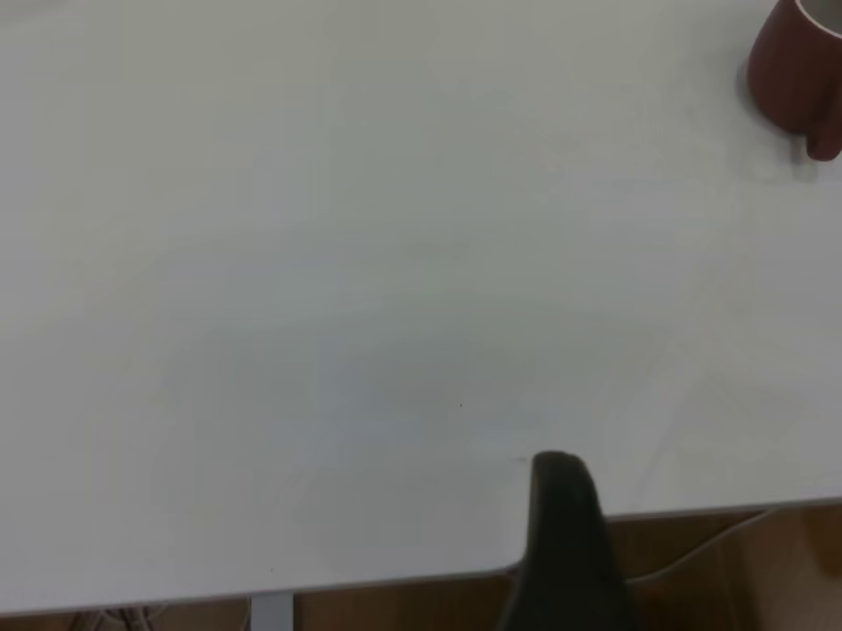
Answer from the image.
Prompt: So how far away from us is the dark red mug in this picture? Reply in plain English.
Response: Approximately 0.524 m.

